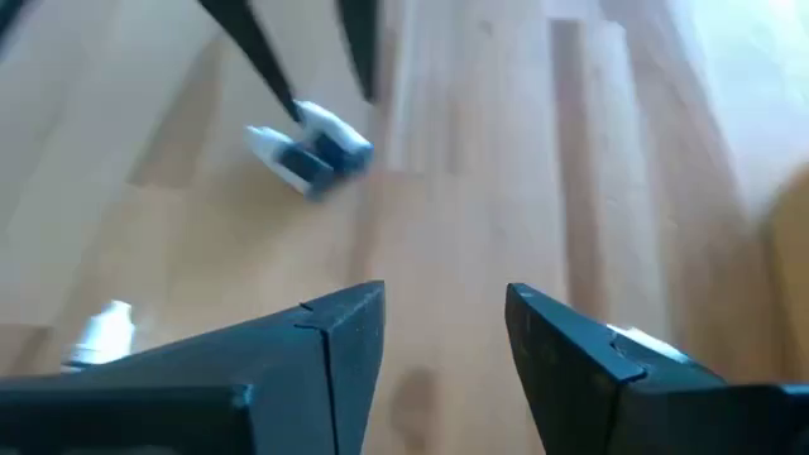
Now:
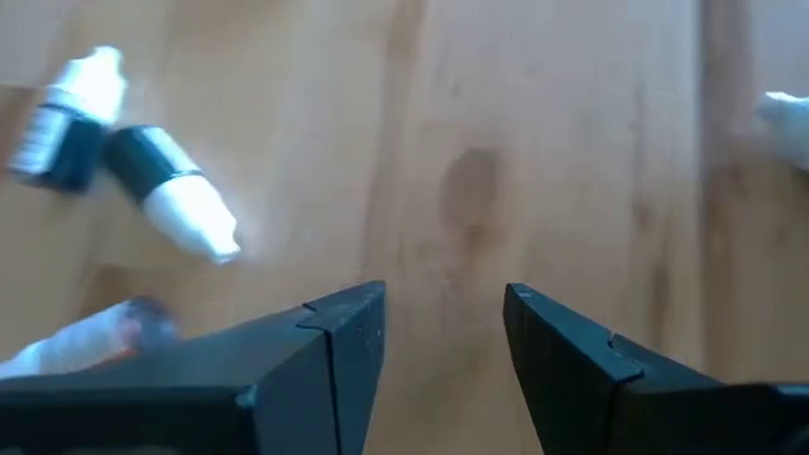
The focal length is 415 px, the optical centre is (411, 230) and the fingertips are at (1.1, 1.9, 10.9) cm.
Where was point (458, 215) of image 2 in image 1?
[404, 426]
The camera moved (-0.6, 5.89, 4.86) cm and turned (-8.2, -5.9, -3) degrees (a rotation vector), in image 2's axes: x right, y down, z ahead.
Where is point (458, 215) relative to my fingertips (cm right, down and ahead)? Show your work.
Same point in image 1: (404, 426)
Lens distortion: small
With the camera's turn undone = (404, 426) rotated by (8.2, 5.9, 3) degrees = (438, 358)
Parallax in y = 358 - 215 = 143 px
Pixels from centre = 358 - 230 = 128 px
Depth = (focal length * move down - pixels from centre * move ahead) / parallax = (415 * 5.89 - 128 * 4.86) / 143 = (2444.35 - 622.08) / 143 = 1822.27 / 143 = 12.7 cm
Right of the camera = (x - centre x) * depth / focal length = (458 - 411) * 12.7 / 415 = 1.4 cm
Down from the camera = (y - centre y) * depth / focal length = (215 - 230) * 12.7 / 415 = -0.5 cm
Offset = (right, down, depth) - fingertips = (1.4, -0.5, 12.7) - (1.1, 1.9, 10.9) = (0.3, -2.4, 1.8) cm
Is that point where the fingertips would close? no
